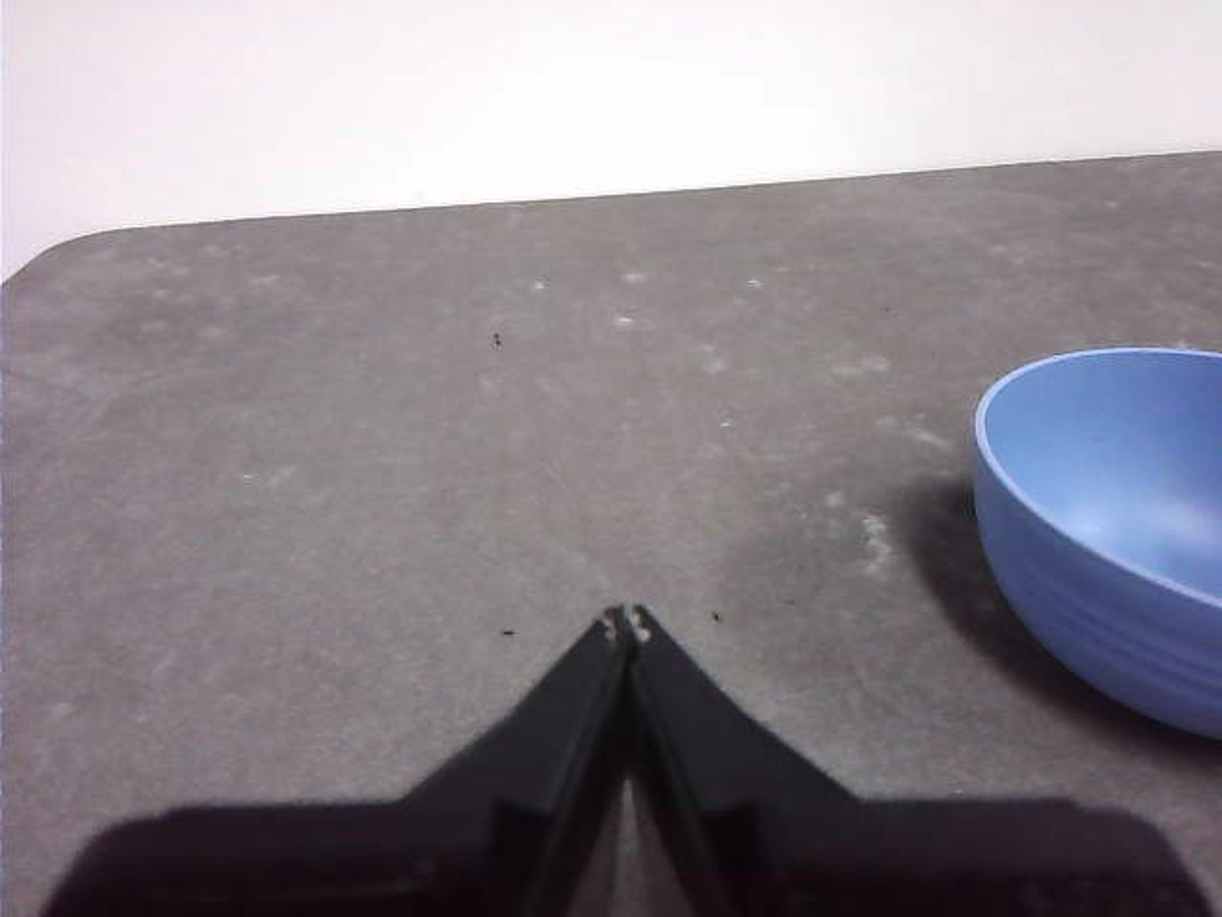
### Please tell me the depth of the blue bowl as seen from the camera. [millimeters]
325 mm from the camera.

